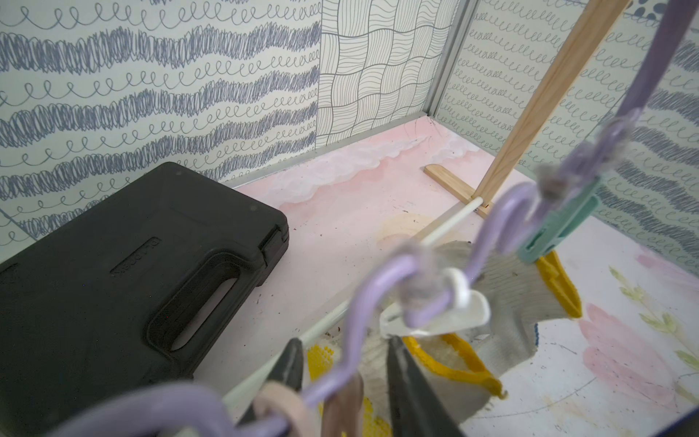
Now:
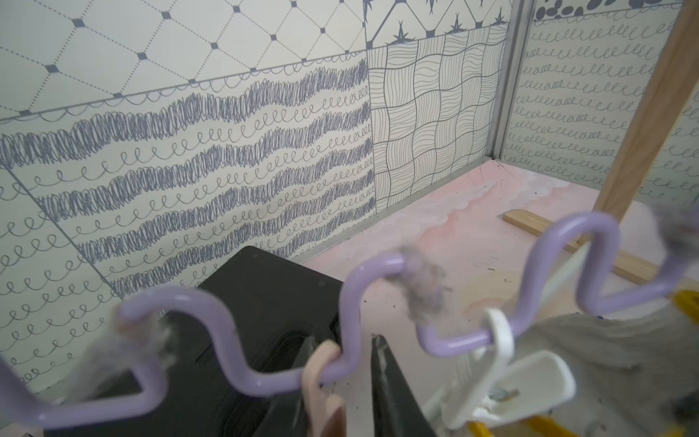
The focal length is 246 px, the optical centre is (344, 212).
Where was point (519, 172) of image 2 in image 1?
[445, 132]
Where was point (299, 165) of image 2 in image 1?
[235, 79]
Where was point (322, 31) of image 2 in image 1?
out of view
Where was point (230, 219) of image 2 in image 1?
[146, 128]
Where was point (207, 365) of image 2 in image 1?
[125, 276]
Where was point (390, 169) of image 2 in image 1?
[334, 106]
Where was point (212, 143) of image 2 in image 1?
[118, 24]
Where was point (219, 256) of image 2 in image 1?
[132, 169]
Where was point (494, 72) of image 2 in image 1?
[445, 26]
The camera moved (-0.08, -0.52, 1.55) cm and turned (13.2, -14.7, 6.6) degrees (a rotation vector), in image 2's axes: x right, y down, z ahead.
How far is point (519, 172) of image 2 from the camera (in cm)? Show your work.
In image 1: (445, 132)
Lens distortion: small
Corrected for the turn = (445, 132) rotated by (-13.2, 14.7, -6.6) degrees = (513, 169)
Parallax in x = 513 - 519 = -6 px, too small to triangulate
Depth by eye ≈ 54.1 cm
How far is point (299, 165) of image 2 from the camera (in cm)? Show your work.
In image 1: (235, 79)
Lens distortion: small, but non-square pixels can throw off triangulation
Depth by eye ≈ 37.6 cm
